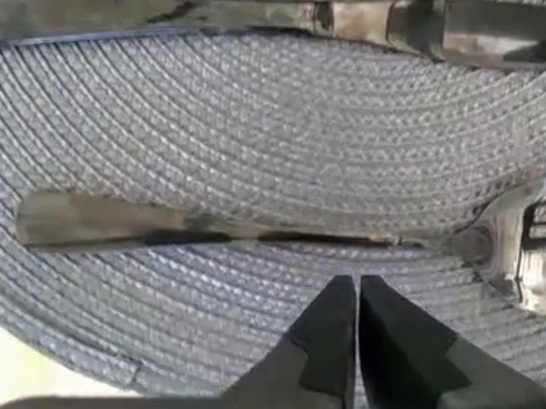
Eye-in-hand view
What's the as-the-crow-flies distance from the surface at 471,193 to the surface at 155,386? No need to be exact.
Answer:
The surface at 471,193 and the surface at 155,386 sit about 11 centimeters from each other.
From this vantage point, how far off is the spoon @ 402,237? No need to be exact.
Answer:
The range from the camera to the spoon @ 402,237 is 14 centimeters.
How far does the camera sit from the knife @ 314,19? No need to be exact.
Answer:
Judging by eye, the knife @ 314,19 is 14 centimeters from the camera.
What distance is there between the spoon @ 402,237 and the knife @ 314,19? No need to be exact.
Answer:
The spoon @ 402,237 and the knife @ 314,19 are 7 centimeters apart.
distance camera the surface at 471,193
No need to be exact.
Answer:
Seen from the camera, the surface at 471,193 lies at a depth of 14 centimeters.
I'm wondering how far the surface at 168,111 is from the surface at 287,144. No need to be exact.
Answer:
The segment joining the surface at 287,144 and the surface at 168,111 has a length of 4 centimeters.
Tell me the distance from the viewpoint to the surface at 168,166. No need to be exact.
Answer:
The surface at 168,166 lies at roughly 14 centimeters from the camera.
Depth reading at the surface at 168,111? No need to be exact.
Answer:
The range from the camera to the surface at 168,111 is 15 centimeters.
